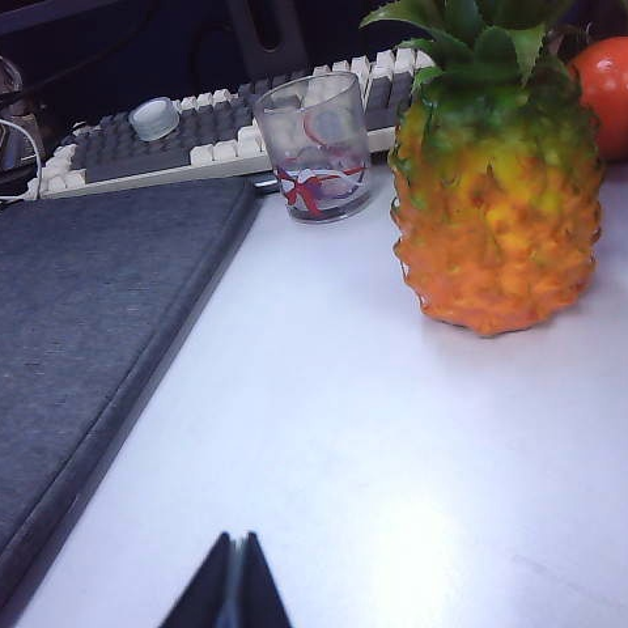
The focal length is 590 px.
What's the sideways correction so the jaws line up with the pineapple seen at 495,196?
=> right: 9.2 centimetres
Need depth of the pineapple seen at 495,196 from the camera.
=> around 25.5 centimetres
